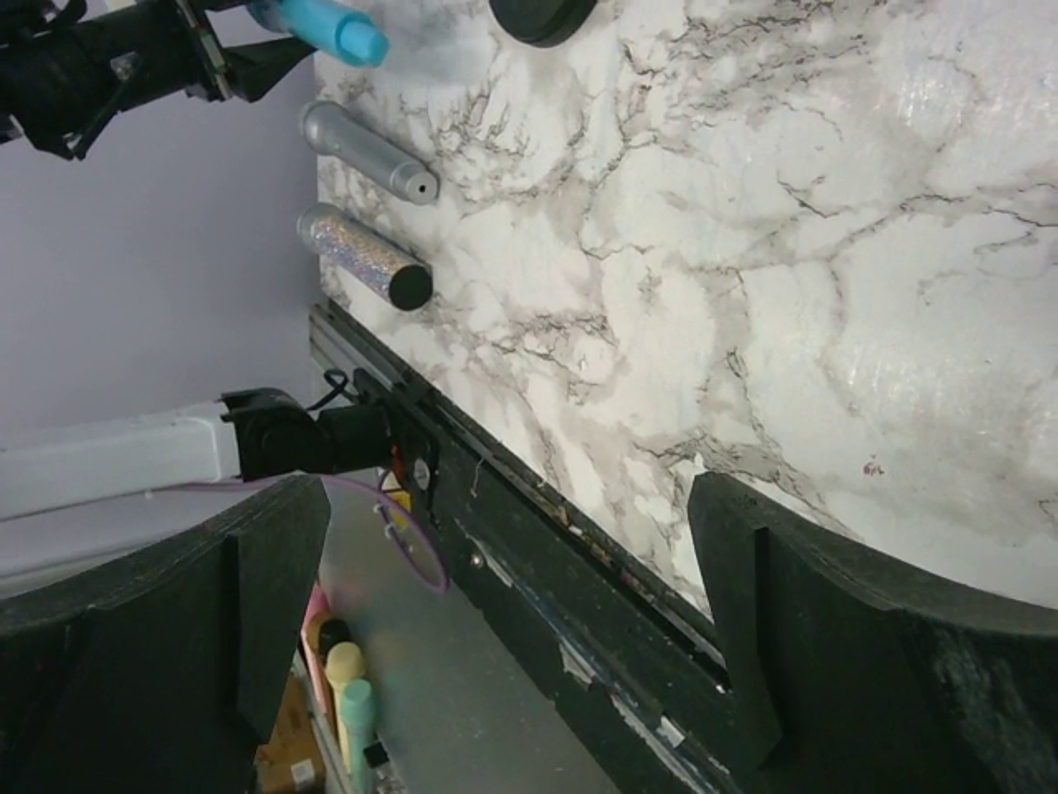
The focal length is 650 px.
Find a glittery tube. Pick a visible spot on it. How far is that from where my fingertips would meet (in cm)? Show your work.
Where the fingertips would meet: at (506, 486), depth ≈ 14.9 cm
Glittery tube: at (333, 235), depth ≈ 59.5 cm
Forward = object depth − fingertip depth = 59.5 − 14.9 = 44.6 cm
Right of the fingertips ≈ -17.8 cm
Down from the fingertips ≈ -17.1 cm
Total distance = √(forward² + right² + down²) = √(44.6² + (-17.8)² + (-17.1)²) = 51.0 cm
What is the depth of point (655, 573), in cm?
33.5
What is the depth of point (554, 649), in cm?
42.8
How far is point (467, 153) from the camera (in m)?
0.440
